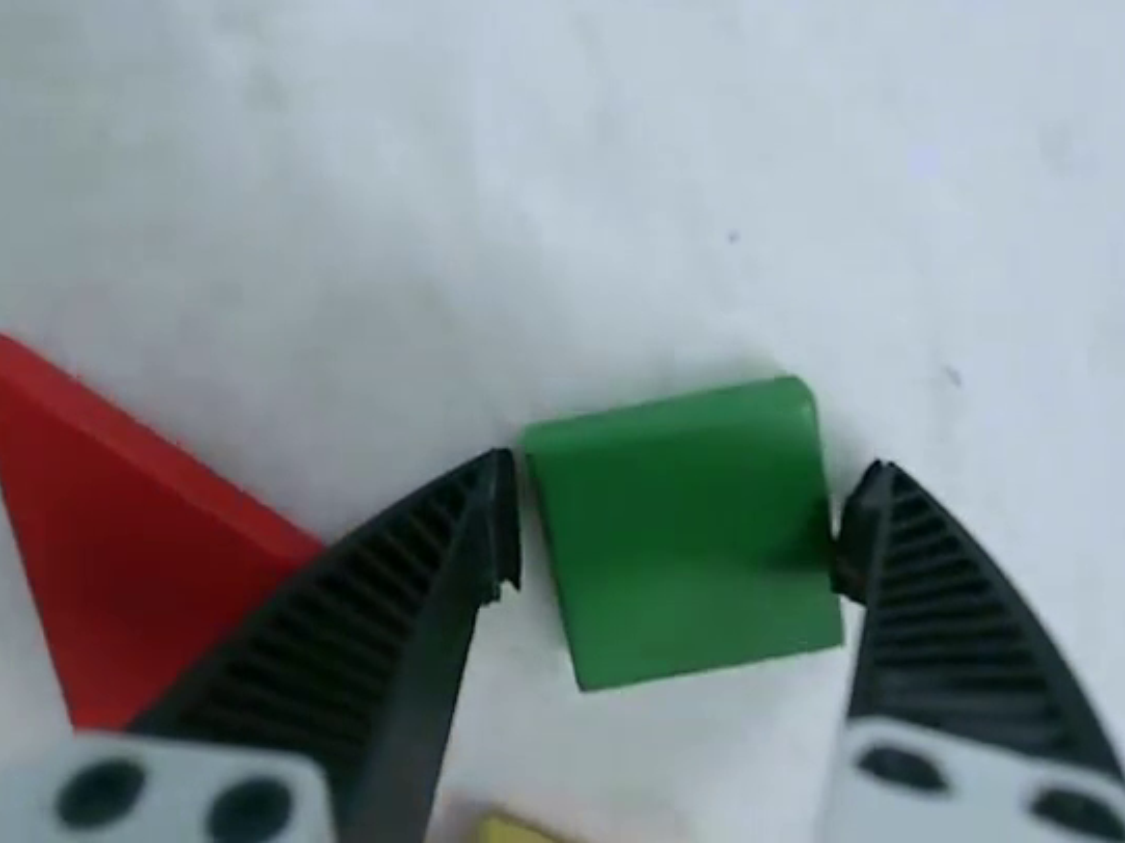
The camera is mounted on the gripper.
the green square @ (688, 532) physical width:
3.5 centimeters
the red triangle @ (106, 511) depth (from camera):
11.5 centimeters
range to the green square @ (688, 532):
11.6 centimeters
line length the green square @ (688, 532) to the red triangle @ (106, 511):
7.1 centimeters
